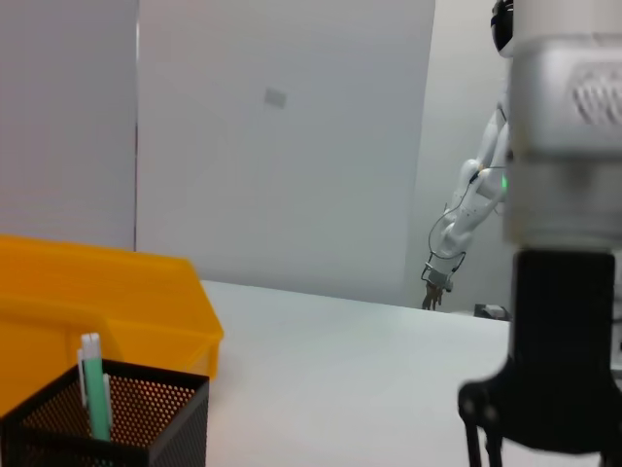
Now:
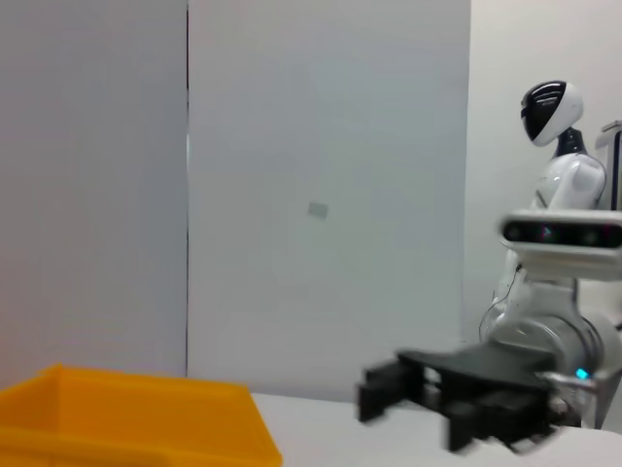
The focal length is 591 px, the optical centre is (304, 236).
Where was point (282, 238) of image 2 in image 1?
[236, 126]
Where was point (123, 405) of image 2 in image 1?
[63, 275]
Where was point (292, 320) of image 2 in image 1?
[243, 211]
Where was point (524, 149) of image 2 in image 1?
[490, 60]
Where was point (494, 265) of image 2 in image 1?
[448, 177]
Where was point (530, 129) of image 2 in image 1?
[497, 39]
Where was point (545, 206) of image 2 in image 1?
[505, 119]
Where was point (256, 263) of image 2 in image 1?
[208, 150]
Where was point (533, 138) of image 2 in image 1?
[499, 49]
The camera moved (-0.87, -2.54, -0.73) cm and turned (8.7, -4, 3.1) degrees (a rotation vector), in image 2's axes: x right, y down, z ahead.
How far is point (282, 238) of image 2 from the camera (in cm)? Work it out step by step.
In image 1: (236, 126)
Lens distortion: small
With the camera's turn undone = (236, 126) rotated by (-8.7, 4, -3.1) degrees = (275, 220)
Shift in y = 220 - 238 = -18 px
Pixels from centre = 220 - 236 = -16 px
Depth = (focal length * move down - pixels from centre * move ahead) / shift = (591 * (-2.54) - (-16) * (-0.73)) / (-18) = (-1501.14 - 11.68) / (-18) = -1512.82 / (-18) = 84.0 cm
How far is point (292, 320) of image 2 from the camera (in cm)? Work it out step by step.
In image 1: (243, 211)
Lens distortion: small
With the camera's turn undone = (243, 211) rotated by (-8.7, 4, -3.1) degrees = (285, 303)
Shift in y = 303 - 320 = -17 px
Pixels from centre = 303 - 236 = 67 px
Depth = (focal length * move down - pixels from centre * move ahead) / shift = (591 * (-2.54) - 67 * (-0.73)) / (-17) = (-1501.14 - (-48.91)) / (-17) = -1452.23 / (-17) = 85.4 cm
